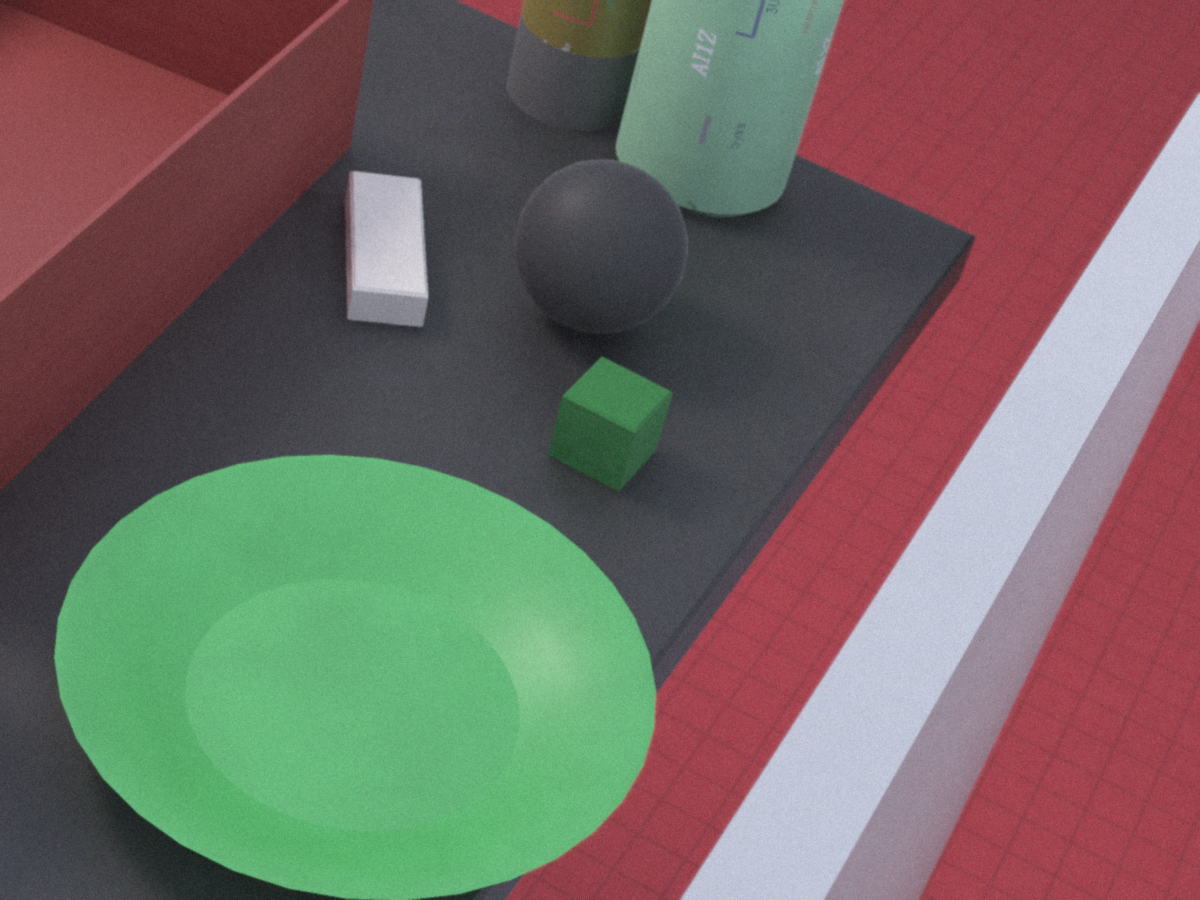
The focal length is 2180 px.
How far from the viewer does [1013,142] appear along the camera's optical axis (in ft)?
8.828

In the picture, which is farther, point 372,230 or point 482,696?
point 372,230

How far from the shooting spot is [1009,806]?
1839mm

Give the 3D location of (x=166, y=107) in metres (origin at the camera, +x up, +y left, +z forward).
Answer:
(0.152, 0.192, 0.963)

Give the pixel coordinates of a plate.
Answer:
[355,677]

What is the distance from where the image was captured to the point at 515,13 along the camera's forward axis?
8.784 feet

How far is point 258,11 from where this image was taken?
37.37 inches

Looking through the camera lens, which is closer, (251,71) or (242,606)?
(242,606)

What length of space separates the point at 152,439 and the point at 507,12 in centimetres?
194.7

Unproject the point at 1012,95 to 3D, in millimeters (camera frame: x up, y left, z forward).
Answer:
(453, -527, 2781)

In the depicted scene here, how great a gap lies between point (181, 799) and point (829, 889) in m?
0.343

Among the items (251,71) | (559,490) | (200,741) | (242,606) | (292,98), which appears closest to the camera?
(200,741)

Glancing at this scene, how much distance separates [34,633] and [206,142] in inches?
8.07

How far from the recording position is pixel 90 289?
2.530ft

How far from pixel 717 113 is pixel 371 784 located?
38.0cm

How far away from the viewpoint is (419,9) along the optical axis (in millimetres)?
1079

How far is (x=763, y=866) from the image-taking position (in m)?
0.365

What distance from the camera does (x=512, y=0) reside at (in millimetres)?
2700
